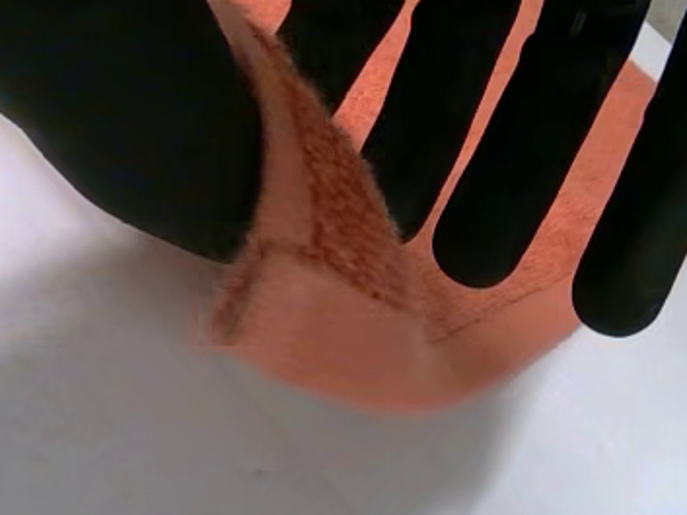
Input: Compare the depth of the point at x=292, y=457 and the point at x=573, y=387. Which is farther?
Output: The point at x=573, y=387.
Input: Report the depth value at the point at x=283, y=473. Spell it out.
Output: Fourteen centimetres.
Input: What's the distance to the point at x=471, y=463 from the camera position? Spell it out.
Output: Seventeen centimetres.
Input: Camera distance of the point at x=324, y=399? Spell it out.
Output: Sixteen centimetres.
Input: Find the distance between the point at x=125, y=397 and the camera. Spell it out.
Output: Fourteen centimetres.
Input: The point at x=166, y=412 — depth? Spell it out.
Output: Fourteen centimetres.
